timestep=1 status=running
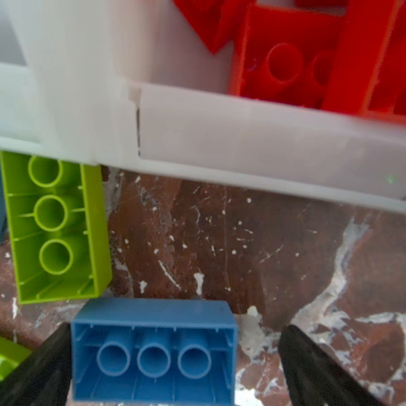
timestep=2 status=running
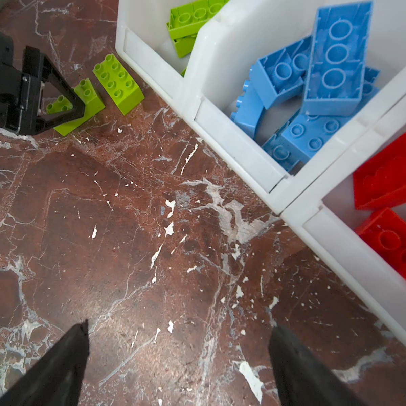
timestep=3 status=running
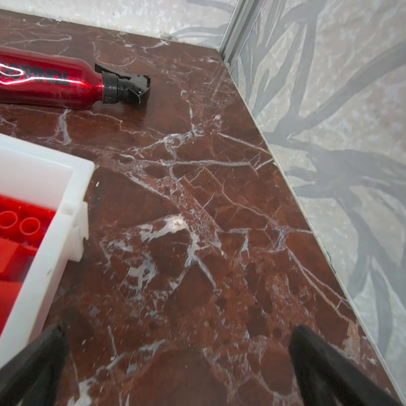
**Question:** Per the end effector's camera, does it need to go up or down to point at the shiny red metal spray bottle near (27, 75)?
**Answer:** up

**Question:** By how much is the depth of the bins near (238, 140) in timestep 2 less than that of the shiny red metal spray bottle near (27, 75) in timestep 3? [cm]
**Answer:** 3.3

